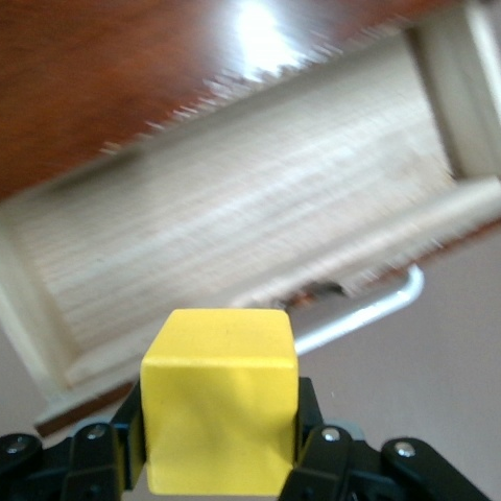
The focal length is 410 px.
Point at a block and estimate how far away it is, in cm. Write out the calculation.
Position in the image: (220, 367)
Opposite edges: (142, 402), (296, 402)
Size in pixels = 296 - 142 = 154 px
Real size ≈ 4.9 cm
Distance = focal length · real size / size in pixels = 410 · 4.9 / 154 = 13.0 cm
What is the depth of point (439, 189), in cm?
29.2
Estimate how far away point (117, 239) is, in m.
0.273
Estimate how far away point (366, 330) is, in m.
0.428
